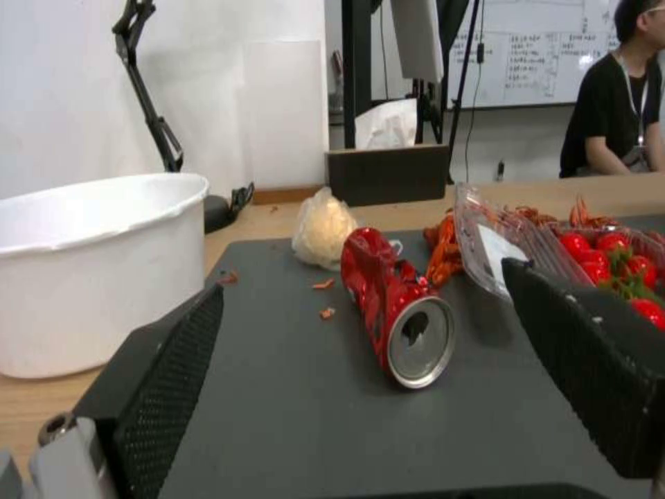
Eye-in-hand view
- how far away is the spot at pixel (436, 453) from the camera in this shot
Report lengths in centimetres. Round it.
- 20 centimetres
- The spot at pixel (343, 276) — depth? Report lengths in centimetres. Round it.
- 34 centimetres
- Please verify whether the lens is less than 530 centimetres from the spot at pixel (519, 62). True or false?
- true
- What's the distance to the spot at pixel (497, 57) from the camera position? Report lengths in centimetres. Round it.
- 234 centimetres
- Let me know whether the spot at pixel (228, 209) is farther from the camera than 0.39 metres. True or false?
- true
